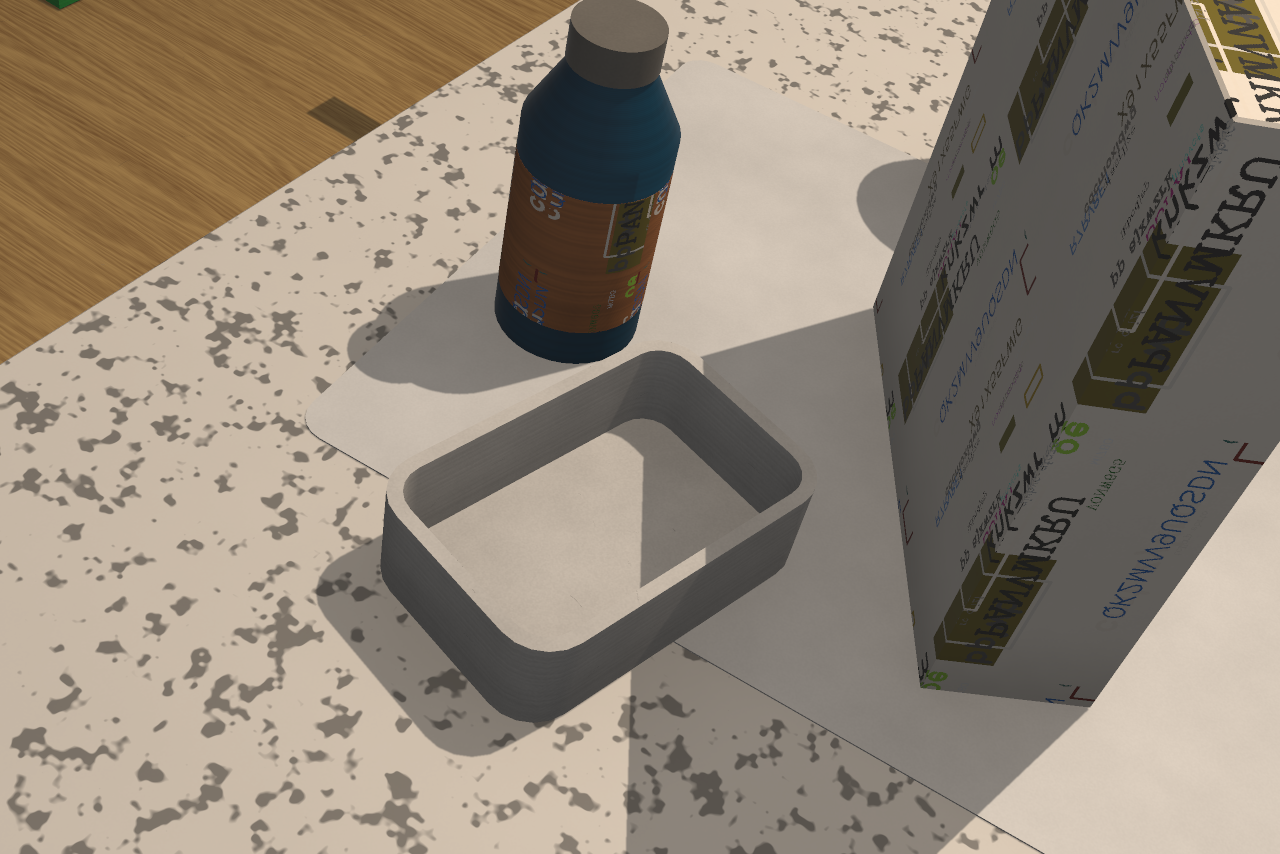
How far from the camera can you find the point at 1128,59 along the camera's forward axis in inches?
14.43

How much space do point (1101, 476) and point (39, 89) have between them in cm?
139.1

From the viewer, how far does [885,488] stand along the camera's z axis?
20.27 inches

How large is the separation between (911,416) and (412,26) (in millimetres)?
1330

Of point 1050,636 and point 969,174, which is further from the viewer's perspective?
point 969,174

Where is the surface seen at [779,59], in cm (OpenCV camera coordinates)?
(6.2, -16.4, 68.2)

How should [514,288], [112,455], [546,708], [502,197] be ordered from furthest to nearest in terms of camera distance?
[502,197], [514,288], [112,455], [546,708]

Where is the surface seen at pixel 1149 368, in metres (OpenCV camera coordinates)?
(0.120, -0.014, 0.360)

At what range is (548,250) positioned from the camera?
0.495 metres

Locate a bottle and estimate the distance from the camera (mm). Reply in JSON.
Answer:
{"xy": [589, 188], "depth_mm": 473}

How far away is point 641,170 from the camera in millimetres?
472

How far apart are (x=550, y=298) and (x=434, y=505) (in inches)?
3.48

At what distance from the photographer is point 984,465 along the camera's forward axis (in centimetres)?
43.0

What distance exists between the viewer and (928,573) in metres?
0.467

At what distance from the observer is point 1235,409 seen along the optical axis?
0.370 metres

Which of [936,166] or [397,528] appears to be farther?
[936,166]

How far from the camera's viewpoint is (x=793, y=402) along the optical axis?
1.756 feet
